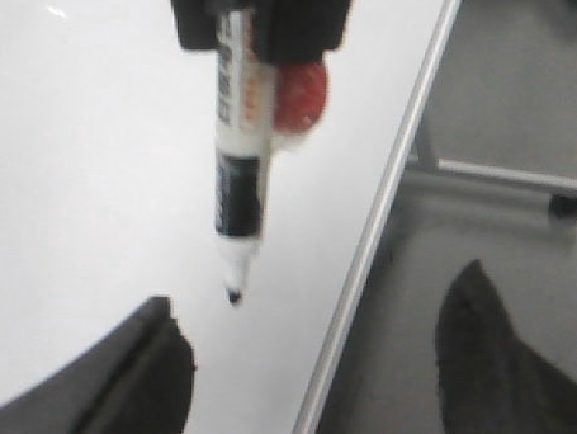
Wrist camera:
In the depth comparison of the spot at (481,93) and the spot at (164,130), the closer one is the spot at (164,130).
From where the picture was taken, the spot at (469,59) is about 1538 mm away.
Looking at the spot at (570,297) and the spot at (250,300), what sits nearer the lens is the spot at (250,300).
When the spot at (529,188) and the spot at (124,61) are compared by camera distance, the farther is the spot at (529,188).
